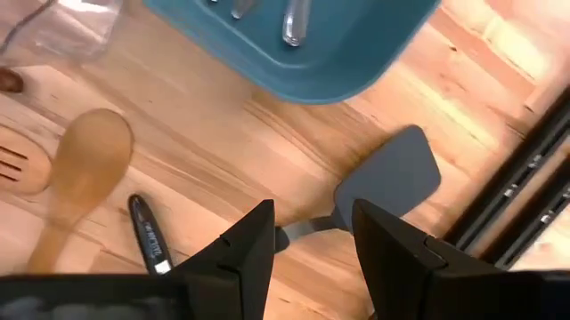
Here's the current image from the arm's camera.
How far is the black turner located at <387, 176> from where the picture was taken (cm)? Roughly is fine.
Approximately 26 centimetres.
Quick one: the point at <346, 299> or the point at <272, 98>, which is farther out from the camera?
That's the point at <346, 299>.
Given 60 centimetres, is the point at <265, 125> nearer the camera than that? (Y/N)
Y
How far back from the lens is the point at <438, 35> (cm)? Roughly is fine.
It's 26 centimetres away.
Which is closer to where the photo was taken from, the point at <52, 233> or the point at <166, 289>?
The closer one is the point at <166, 289>.
What distance separates the black turner located at <387, 176> from the point at <265, 125> (cm)? Roughly is fine.
~12 centimetres
How far off is the point at <98, 199> from whoever took this picture (cm)? Roughly is fine.
27 centimetres, roughly.
